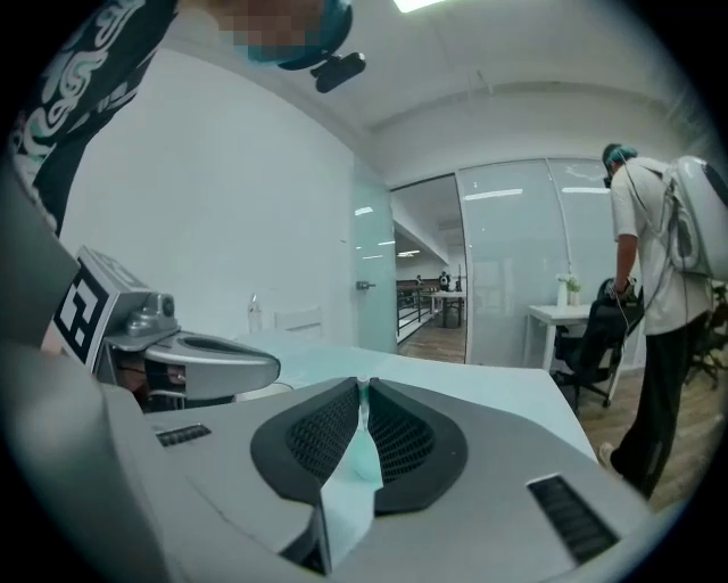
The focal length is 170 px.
At what distance from the camera does the spot at pixel [331, 188] appear? I need it in cm.
Answer: 132 cm
How far off is the spot at pixel [240, 329] from the spot at pixel [386, 269]? I need it in cm.
Answer: 159 cm
how much further is the spot at pixel [485, 236] than the spot at pixel [228, 380] from the cam
I need it in cm.
Answer: 143 cm
